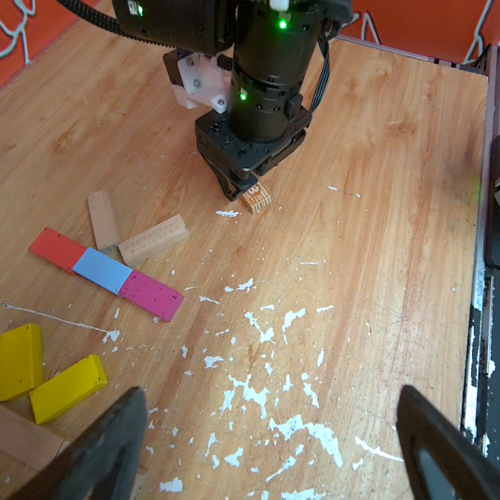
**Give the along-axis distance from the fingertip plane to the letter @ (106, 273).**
I'd say 19.1 centimeters.

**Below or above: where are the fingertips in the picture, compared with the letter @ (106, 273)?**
The fingertips appear below the letter @ (106, 273) in the picture.

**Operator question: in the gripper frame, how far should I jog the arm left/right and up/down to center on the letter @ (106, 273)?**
It's 17.6 centimeters left and 7.7 centimeters down in the gripper's frame.

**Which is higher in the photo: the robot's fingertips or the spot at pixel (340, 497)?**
In the photo, the robot's fingertips appear higher than the spot at pixel (340, 497).

